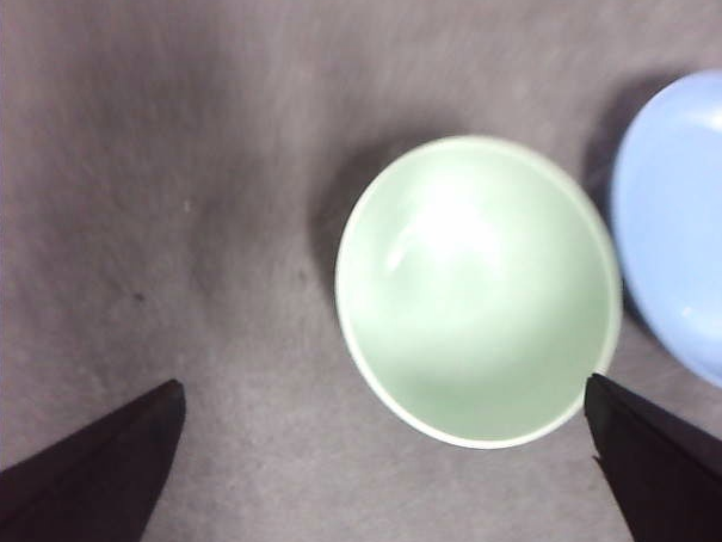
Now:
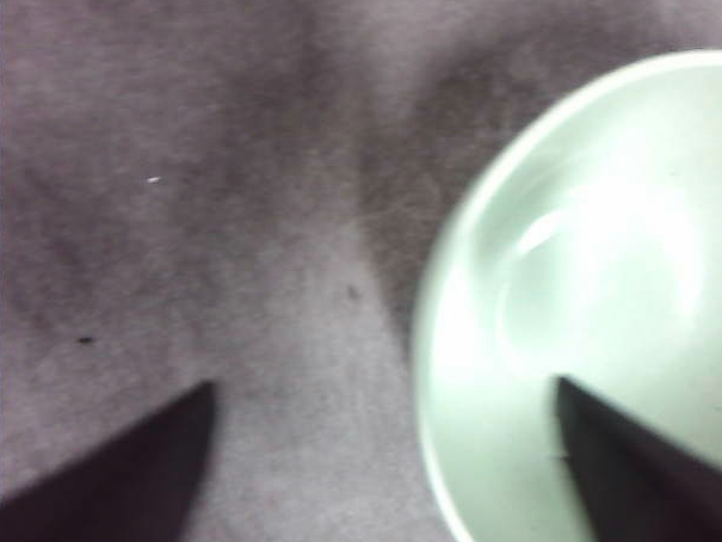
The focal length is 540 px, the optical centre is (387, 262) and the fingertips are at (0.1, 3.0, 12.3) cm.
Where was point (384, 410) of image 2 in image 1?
[322, 349]
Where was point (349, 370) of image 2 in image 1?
[300, 323]
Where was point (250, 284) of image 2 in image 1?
[240, 267]
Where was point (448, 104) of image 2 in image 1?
[355, 171]
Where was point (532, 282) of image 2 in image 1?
[406, 268]
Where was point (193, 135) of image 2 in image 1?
[211, 182]
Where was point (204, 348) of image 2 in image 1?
[212, 304]
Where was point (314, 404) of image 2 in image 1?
[278, 343]
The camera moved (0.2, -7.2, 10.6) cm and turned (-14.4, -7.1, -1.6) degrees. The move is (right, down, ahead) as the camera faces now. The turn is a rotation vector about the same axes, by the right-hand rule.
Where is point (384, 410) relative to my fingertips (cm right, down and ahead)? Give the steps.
Match in image 1: (322, 349)
Lens distortion: small
Without the rotation = (322, 349) rotated by (14.4, 7.1, 1.6) degrees = (389, 211)
Shift in y = 211 − 410 = -199 px
Pixels from centre = 211 − 262 = -51 px
Depth = (focal length × move down − pixels from centre × move ahead) / shift = (540 × (-7.2) − (-51) × 10.6) / (-199) = (-3888 − (-540.6)) / (-199) = -3347.4 / (-199) = 16.8 cm
Right of the camera = (x − centre x) × depth / focal length = (384 − 387) × 16.8 / 540 = -0.1 cm
Down from the camera = (y − centre y) × depth / focal length = (410 − 262) × 16.8 / 540 = 4.6 cm
From the fingertips = (right, down, depth) − fingertips = (-0.1, 4.6, 16.8) − (0.1, 3.0, 12.3) = (-0.2, 1.6, 4.5) cm
Would the fingertips close on that exact spot? no
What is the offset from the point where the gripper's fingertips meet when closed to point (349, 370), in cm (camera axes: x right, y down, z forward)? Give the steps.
Match in image 1: (300, 323)
Lens distortion: small
Without the rotation = (300, 323) rotated by (14.4, 7.1, 1.6) degrees = (368, 185)
Shift in y = 185 − 370 = -185 px
Pixels from centre = 185 − 262 = -77 px
Depth = (focal length × move down − pixels from centre × move ahead) / shift = (540 × (-7.2) − (-77) × 10.6) / (-185) = (-3888 − (-816.2)) / (-185) = -3071.8 / (-185) = 16.6 cm
Right of the camera = (x − centre x) × depth / focal length = (349 − 387) × 16.6 / 540 = -1.2 cm
Down from the camera = (y − centre y) × depth / focal length = (370 − 262) × 16.6 / 540 = 3.3 cm
From the fingertips = (right, down, depth) − fingertips = (-1.2, 3.3, 16.6) − (0.1, 3.0, 12.3) = (-1.3, 0.3, 4.3) cm
Would the fingertips close on that exact spot? no
